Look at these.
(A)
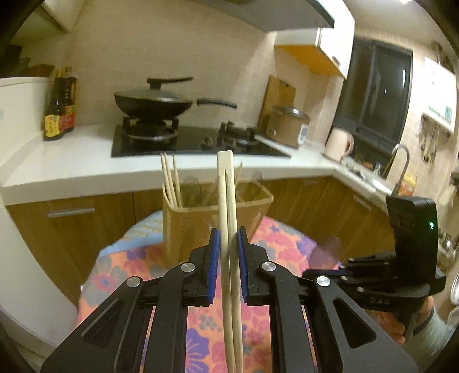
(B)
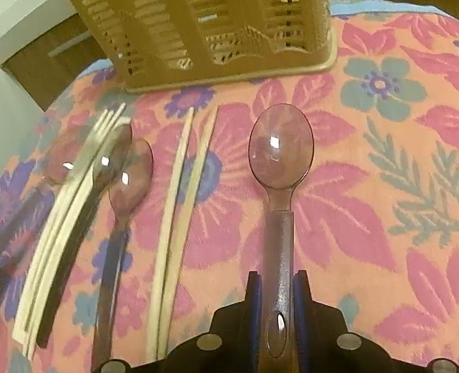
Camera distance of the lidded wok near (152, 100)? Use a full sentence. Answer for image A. As far as I can tell, the lidded wok near (152, 100) is 44.7 cm from the camera.
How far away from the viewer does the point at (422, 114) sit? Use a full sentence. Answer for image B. Relative to the camera, the point at (422, 114) sits at a depth of 16.0 cm.
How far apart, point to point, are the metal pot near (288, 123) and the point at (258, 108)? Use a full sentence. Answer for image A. The vector from the metal pot near (288, 123) to the point at (258, 108) has a length of 29.9 cm.
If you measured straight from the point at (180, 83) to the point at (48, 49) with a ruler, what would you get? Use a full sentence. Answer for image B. The Euclidean distance from the point at (180, 83) to the point at (48, 49) measures 40.7 cm.
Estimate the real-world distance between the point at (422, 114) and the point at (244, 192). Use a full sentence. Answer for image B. From the point at (422, 114) to the point at (244, 192) it is 12.0 cm.
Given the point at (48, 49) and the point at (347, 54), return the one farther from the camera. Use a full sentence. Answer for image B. Between the point at (48, 49) and the point at (347, 54), the greater distance from the camera belongs to the point at (48, 49).
